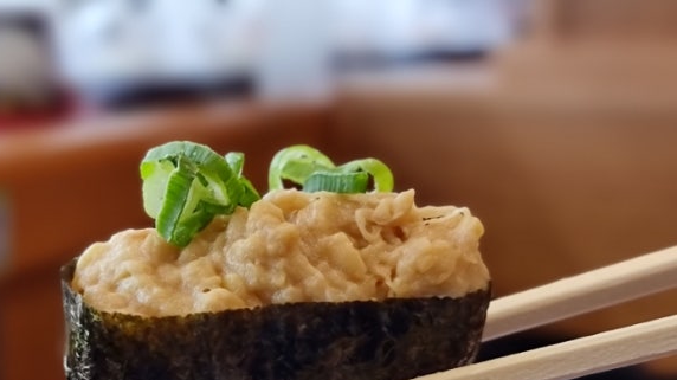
Can u tell how long the scallion slice located at 327,172 is
Use centimetres. Return JSON.
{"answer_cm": 1.6}
